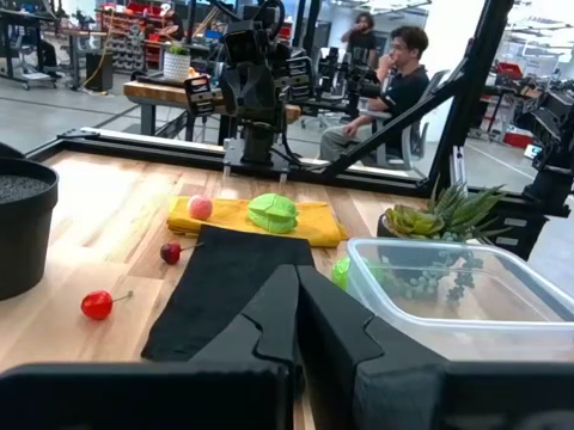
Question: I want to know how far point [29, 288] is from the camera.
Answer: 0.339m

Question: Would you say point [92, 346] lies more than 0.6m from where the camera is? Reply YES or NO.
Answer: NO

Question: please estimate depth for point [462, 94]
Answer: 0.720m

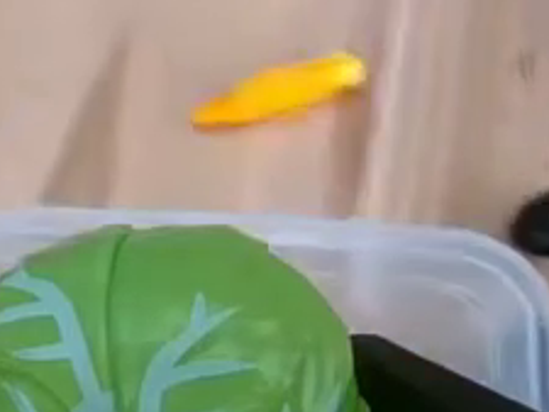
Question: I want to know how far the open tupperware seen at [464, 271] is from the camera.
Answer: 0.221m

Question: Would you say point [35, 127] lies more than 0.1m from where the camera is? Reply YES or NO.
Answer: YES

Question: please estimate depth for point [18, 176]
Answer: 0.309m

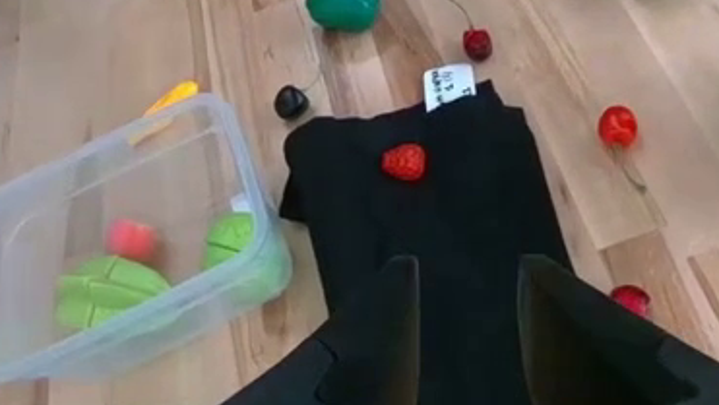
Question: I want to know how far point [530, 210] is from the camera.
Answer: 0.373m

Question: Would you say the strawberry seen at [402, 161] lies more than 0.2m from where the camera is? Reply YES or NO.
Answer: YES

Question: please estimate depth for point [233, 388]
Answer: 0.388m

